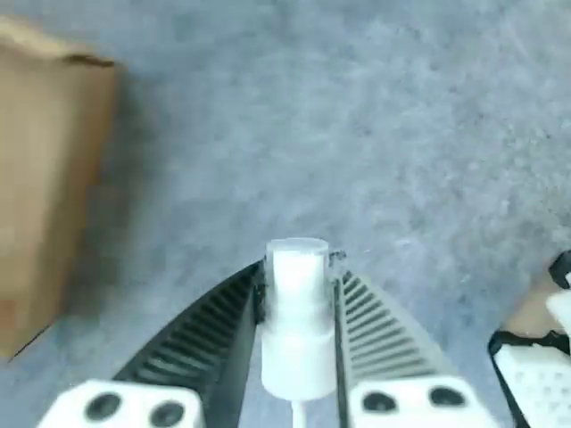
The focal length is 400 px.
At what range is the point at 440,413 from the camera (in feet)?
0.232

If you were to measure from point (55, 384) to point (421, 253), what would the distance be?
234mm

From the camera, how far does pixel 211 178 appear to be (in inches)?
7.85

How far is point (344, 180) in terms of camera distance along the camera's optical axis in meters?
0.194

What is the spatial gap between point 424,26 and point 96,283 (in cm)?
20.9

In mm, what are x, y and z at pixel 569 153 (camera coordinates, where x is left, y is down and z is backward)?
(-127, -27, -180)

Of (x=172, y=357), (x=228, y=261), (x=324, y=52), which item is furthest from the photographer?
(x=228, y=261)

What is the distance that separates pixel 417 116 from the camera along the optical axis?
0.595 feet

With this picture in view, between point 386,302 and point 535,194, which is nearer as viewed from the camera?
point 386,302

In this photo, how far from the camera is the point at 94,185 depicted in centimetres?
20.7

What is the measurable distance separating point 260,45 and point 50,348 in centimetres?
21.3

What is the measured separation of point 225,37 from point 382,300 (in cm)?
13.1

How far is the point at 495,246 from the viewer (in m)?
0.197

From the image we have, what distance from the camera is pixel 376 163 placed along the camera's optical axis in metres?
0.190

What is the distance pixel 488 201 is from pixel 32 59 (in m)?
0.223

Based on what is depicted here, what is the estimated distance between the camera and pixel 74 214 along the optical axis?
0.209 m

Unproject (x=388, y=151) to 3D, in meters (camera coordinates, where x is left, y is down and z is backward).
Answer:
(-0.048, -0.029, -0.188)

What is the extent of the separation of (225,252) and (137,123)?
7.7 cm

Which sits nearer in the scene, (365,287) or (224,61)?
(365,287)

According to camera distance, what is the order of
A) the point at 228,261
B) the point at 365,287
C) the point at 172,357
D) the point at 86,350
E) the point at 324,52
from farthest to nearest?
the point at 86,350 → the point at 228,261 → the point at 324,52 → the point at 365,287 → the point at 172,357

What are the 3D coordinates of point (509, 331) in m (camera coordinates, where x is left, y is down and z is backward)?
(-0.116, 0.061, -0.208)

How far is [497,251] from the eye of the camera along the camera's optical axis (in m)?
0.198

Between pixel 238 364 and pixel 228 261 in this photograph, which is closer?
pixel 238 364
